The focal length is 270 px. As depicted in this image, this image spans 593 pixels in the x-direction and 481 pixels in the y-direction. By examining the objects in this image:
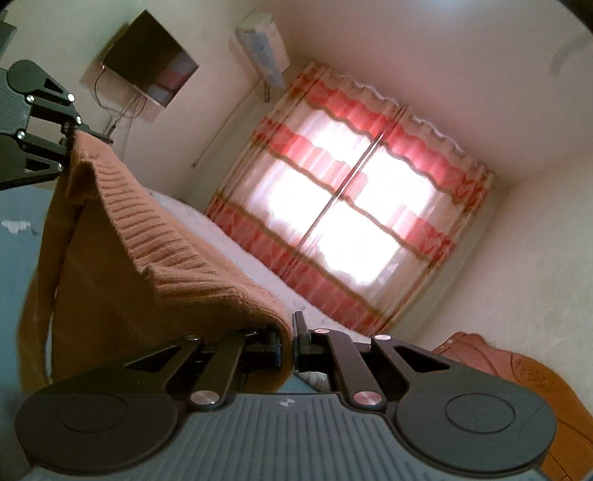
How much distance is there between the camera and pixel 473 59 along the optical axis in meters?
1.19

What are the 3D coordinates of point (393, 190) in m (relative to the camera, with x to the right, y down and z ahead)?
(0.994, -0.592, 2.394)

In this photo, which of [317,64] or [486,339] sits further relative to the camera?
[317,64]

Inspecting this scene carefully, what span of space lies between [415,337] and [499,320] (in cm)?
111.6

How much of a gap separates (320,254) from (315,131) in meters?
1.23

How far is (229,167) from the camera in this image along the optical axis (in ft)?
9.04

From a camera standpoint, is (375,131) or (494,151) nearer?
(494,151)

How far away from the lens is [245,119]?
2.72 metres

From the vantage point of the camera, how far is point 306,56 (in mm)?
2504

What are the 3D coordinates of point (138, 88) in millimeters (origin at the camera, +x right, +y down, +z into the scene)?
(-979, -1096, 1391)

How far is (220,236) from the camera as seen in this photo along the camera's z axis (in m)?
1.53

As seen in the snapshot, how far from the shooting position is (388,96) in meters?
2.35

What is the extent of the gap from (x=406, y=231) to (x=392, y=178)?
508 millimetres

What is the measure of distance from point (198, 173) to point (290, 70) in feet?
5.04

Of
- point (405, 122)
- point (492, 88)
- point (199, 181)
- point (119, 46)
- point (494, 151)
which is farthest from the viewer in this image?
point (199, 181)

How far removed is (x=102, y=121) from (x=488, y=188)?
3.32 metres

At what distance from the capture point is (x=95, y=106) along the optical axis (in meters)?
1.28

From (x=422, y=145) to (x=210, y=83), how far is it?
204.7 cm

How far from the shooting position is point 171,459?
0.118 ft

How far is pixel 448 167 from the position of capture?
2245mm

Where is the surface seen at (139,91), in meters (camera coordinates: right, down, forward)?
(-0.985, -1.092, 1.429)

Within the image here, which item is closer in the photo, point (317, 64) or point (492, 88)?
point (492, 88)

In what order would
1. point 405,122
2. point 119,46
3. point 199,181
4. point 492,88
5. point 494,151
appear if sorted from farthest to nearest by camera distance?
point 199,181 → point 405,122 → point 494,151 → point 492,88 → point 119,46
